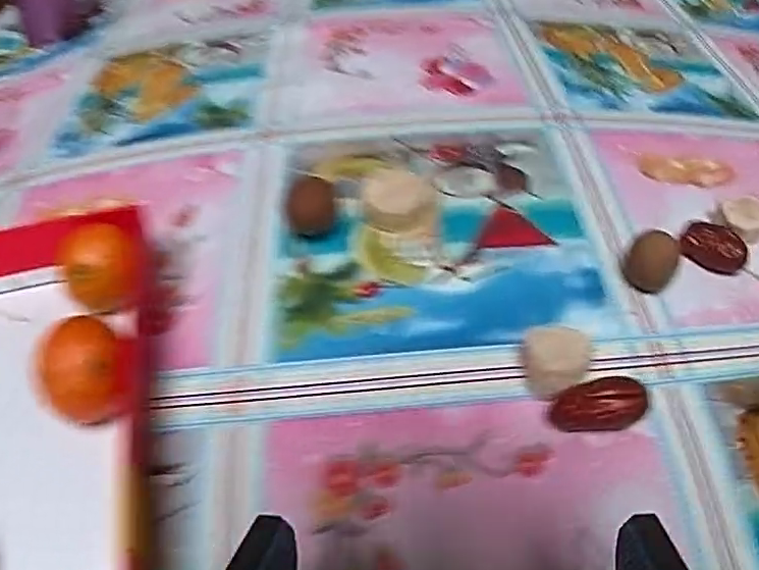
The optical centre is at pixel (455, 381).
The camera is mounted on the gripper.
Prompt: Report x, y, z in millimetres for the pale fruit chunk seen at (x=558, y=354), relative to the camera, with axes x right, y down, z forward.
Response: (33, -5, 191)

